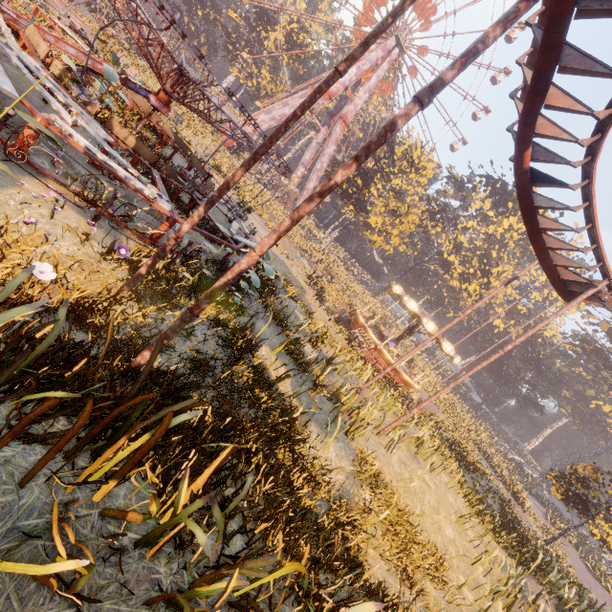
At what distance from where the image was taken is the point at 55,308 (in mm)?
4977

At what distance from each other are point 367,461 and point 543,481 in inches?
2157

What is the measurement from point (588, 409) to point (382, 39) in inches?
2839

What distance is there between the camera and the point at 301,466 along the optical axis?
24.8 ft

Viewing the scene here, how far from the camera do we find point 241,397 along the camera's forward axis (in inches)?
275

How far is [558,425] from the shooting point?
6444 cm

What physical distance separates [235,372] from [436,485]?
10151 millimetres

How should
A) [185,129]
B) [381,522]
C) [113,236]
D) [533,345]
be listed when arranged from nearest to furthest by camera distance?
1. [113,236]
2. [381,522]
3. [185,129]
4. [533,345]

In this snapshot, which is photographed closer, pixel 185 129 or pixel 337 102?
pixel 185 129

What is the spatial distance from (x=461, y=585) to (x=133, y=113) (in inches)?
897

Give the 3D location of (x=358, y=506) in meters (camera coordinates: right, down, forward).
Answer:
(1.38, 5.31, 8.12)

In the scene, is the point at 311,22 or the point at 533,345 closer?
the point at 533,345

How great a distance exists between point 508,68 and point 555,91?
61.1 metres

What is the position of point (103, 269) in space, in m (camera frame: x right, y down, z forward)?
(-3.86, -0.70, 5.85)

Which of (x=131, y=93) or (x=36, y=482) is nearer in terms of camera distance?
(x=36, y=482)

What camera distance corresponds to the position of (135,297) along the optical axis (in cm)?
615

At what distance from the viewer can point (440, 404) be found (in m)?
28.4

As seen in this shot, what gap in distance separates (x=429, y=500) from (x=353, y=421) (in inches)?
160

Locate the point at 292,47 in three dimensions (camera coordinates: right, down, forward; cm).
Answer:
(-216, -4021, 4756)

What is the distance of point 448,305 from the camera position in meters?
69.9

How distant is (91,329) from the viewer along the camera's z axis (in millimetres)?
4719

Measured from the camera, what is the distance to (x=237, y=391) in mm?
7164

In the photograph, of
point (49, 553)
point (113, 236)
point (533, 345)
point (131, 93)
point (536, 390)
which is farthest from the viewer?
point (533, 345)
